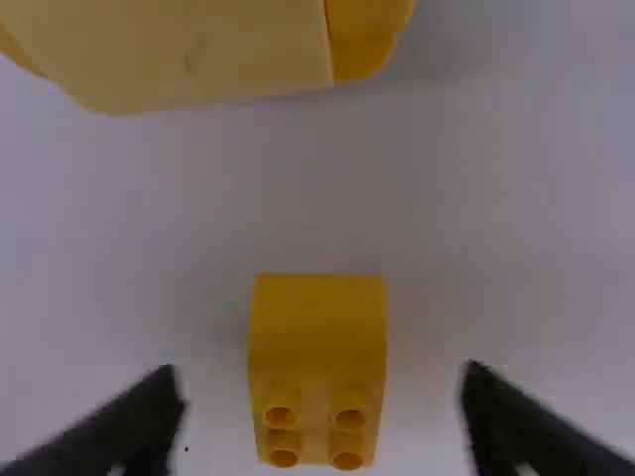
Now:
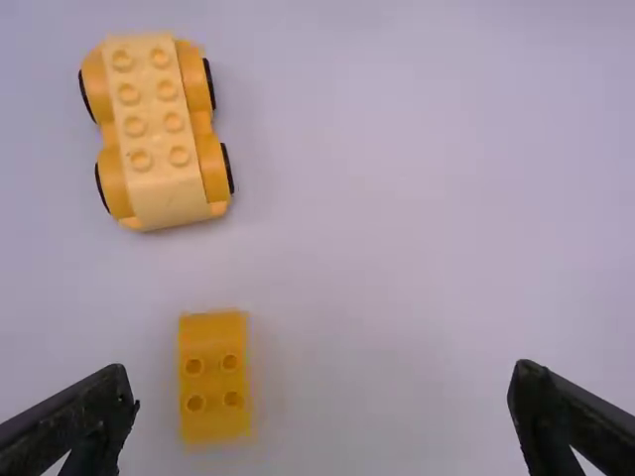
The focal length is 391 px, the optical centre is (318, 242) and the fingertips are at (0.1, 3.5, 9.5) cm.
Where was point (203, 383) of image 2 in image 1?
[297, 436]
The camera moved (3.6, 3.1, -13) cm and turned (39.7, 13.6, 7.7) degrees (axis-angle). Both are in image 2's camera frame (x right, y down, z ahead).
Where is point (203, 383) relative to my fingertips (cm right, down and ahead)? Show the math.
Match in image 1: (297, 436)
Lens distortion: small
Corrected for the turn = (297, 436) rotated by (-39.7, -13.6, -7.7) degrees = (204, 1187)
Parallax in y = 1187 - 383 = 804 px
Pixels from centre = 1187 - 242 = 945 px
Depth = (focal length * move down - pixels from centre * move ahead) / parallax = (391 * 3.1 - 945 * (-13)) / 804 = (1212.1 - (-12285)) / 804 = 13497.1 / 804 = 16.8 cm
Right of the camera = (x - centre x) * depth / focal length = (203 - 318) * 16.8 / 391 = -4.9 cm
Down from the camera = (y - centre y) * depth / focal length = (383 - 242) * 16.8 / 391 = 6.1 cm
From the fingertips = (right, down, depth) - fingertips = (-4.9, 6.1, 16.8) - (0.1, 3.5, 9.5) = (-5.0, 2.6, 7.3) cm
Is that point where the fingertips would close? no
